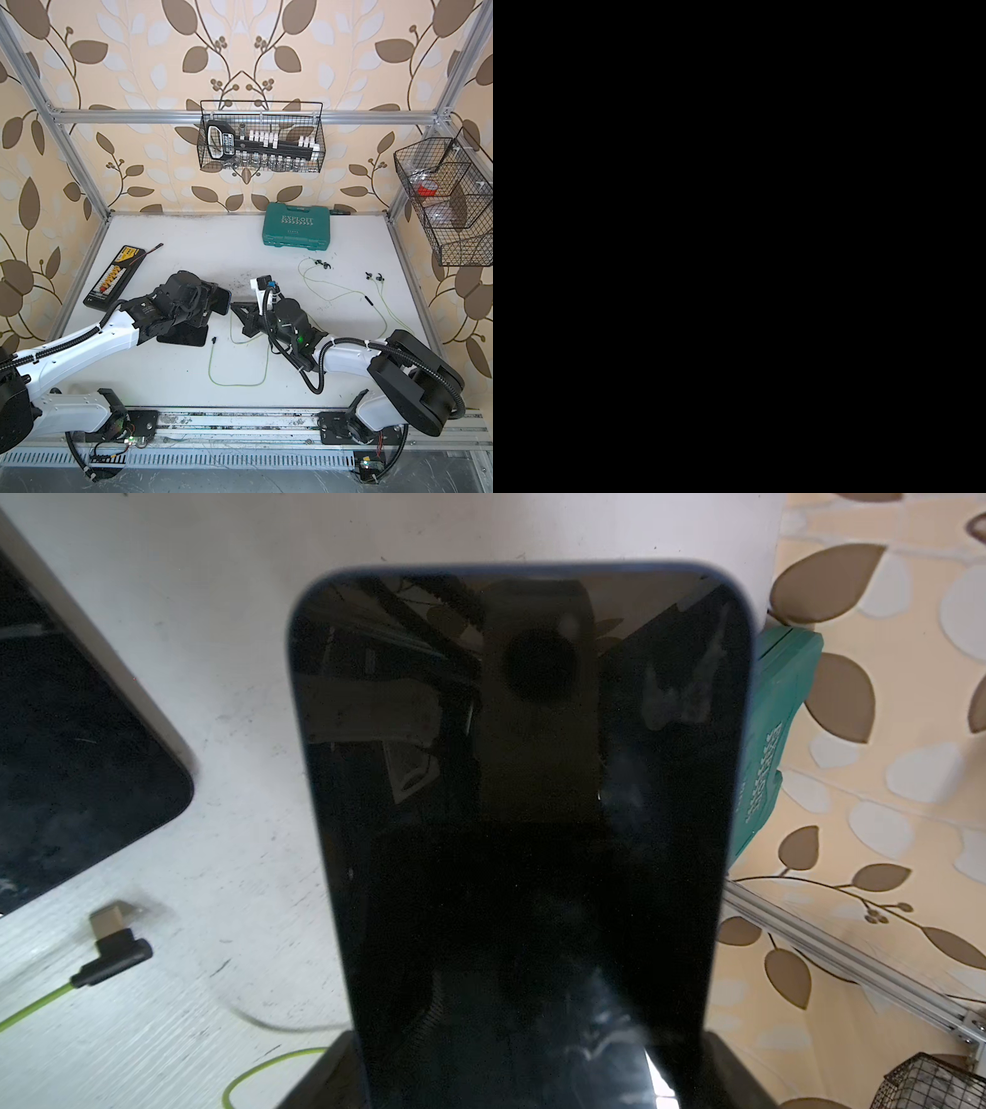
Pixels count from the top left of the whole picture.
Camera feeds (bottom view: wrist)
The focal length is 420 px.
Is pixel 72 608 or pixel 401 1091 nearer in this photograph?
pixel 401 1091

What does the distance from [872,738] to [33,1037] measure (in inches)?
26.50

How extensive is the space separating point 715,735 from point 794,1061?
79.2cm

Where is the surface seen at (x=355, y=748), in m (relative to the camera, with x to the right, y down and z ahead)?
(-0.022, -0.008, 0.072)

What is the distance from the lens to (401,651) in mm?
68

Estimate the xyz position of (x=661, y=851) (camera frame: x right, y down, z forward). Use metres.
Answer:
(0.031, 0.008, 0.073)

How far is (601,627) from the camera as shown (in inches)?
2.55

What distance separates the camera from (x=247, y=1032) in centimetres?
20.5

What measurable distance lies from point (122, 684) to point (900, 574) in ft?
1.798

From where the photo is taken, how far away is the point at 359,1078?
89mm

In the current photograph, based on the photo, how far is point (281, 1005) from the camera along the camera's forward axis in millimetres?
212

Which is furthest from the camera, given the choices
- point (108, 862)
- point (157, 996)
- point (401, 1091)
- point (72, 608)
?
point (157, 996)

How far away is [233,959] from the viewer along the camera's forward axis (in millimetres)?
188

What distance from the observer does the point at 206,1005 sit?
18.7 cm

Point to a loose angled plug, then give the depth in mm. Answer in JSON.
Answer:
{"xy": [115, 948], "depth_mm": 148}

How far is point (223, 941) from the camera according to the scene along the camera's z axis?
18.3cm

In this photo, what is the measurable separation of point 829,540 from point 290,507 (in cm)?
47.0

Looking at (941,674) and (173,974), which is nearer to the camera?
(173,974)
